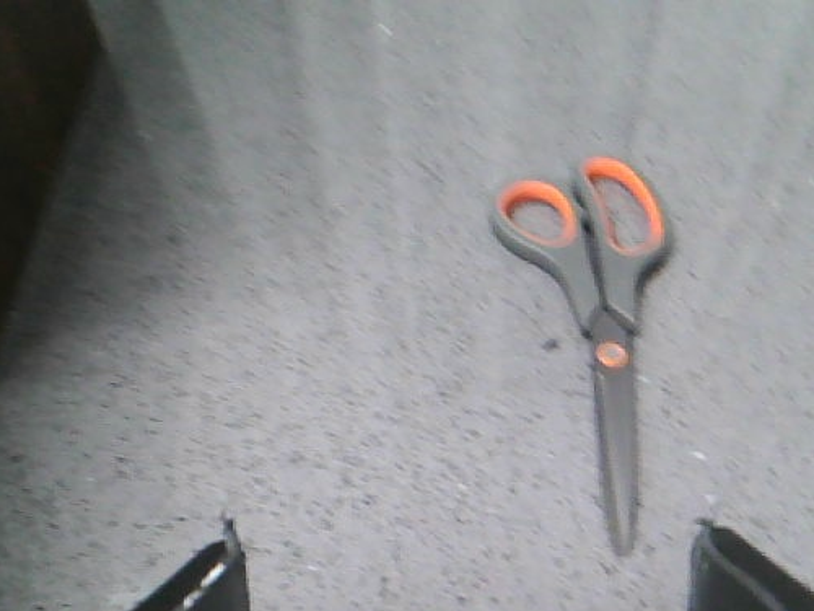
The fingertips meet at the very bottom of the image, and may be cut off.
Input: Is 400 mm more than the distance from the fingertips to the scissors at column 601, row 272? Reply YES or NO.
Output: YES
